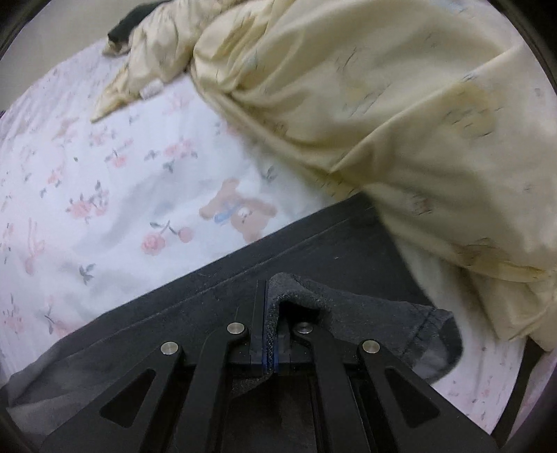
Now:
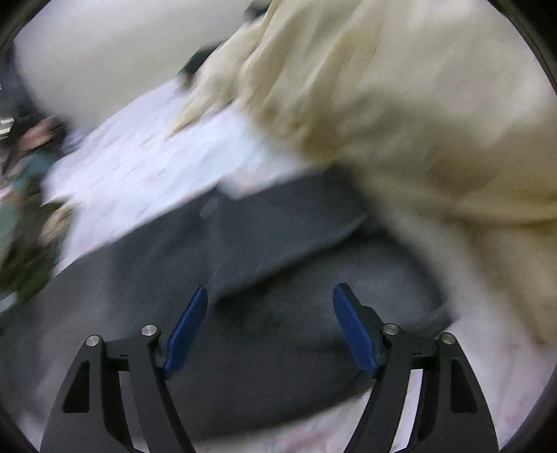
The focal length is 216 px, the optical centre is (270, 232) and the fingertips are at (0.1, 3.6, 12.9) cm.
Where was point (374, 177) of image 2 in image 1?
[386, 216]
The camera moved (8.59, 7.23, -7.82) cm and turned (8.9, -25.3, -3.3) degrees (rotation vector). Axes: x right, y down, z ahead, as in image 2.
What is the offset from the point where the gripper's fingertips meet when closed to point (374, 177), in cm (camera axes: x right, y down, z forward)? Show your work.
Match in image 1: (386, 216)
Lens distortion: too large to triangulate
Depth: about 18.0 cm
Right of the camera: about 9.8 cm
Down from the camera: about -5.1 cm
From the fingertips = (right, down, depth) - fingertips = (9.8, -5.1, 18.0) - (0.1, 3.6, 12.9) = (9.7, -8.7, 5.1) cm
Would the fingertips close on that exact spot? no
